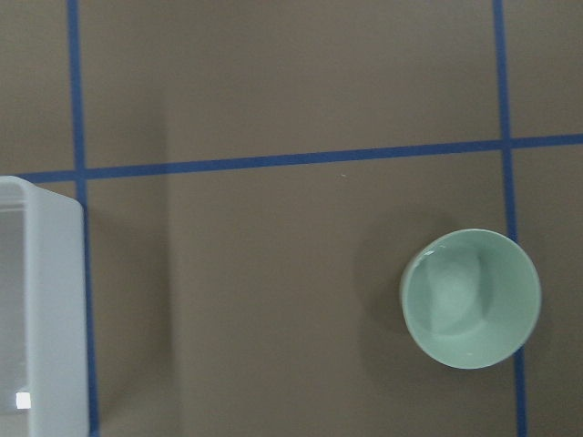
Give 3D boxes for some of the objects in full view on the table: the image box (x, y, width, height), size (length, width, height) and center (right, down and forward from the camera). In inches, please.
- light green cup: [401, 229, 140, 140]; [4.4, 4.3, 1.6]; [6.1, 2.8, 14.9] in

